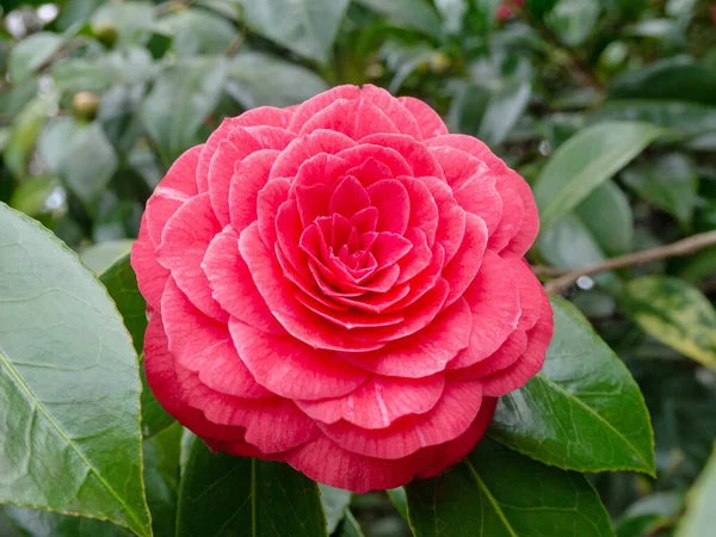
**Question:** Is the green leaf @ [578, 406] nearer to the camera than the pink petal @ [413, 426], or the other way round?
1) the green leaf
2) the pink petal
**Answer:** 2) the pink petal

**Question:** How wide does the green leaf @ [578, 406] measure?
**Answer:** 4 cm

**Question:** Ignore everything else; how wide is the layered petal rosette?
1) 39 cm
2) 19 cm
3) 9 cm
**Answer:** 3) 9 cm

